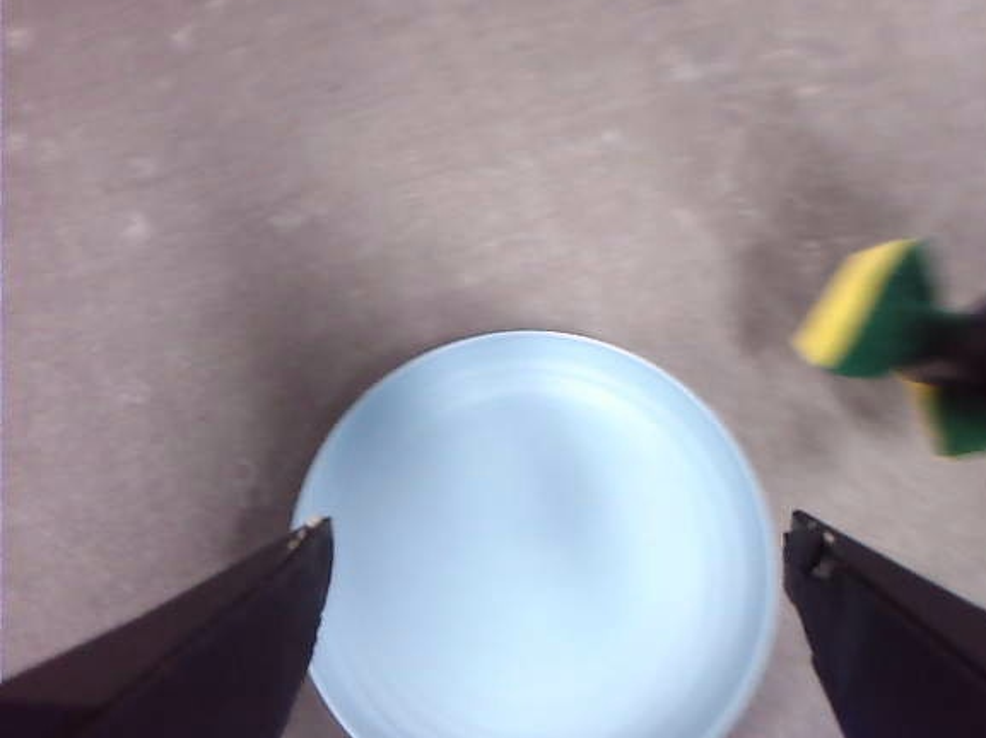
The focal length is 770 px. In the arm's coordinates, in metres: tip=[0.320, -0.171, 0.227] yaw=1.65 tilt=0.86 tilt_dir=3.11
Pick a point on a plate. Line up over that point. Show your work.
Plate: at (549, 617)
Spot straight below the gripper: (493, 692)
Error right in the picture ≈ 0.022 m
Error up in the picture ≈ 0.030 m
Picture right, in the arm's axes = (cos(yaw), sin(yaw)) = (cos(1.65), sin(1.65)) = (-0.079, 0.997)
Picture up, in the arm's axes = (-sin(yaw), cos(yaw)) = (-0.997, -0.079)
Move = error right × picture right + error up × picture up = 0.022 × (-0.079, 0.997) + 0.030 × (-0.997, -0.079) = (-0.032, 0.020) m
New position = tip + move = (0.320, -0.171) + (-0.032, 0.020) = (0.288, -0.151) m
Length of the move = √((-0.032)² + 0.020²) = 0.038 m
Lined up to begin with (within 0.02 m)? 0.038 ≥ 0.02, so no
